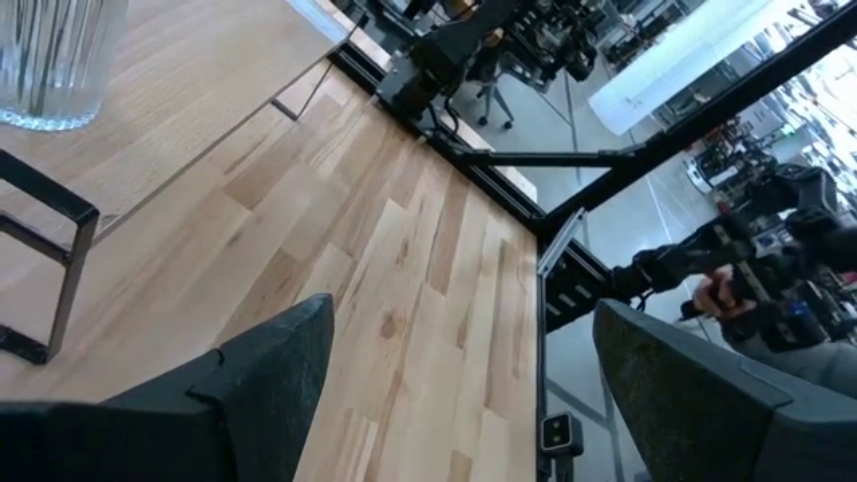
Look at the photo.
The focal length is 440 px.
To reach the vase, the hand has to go left.
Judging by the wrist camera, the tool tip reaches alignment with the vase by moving up.
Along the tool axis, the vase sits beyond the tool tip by 11.7 cm.
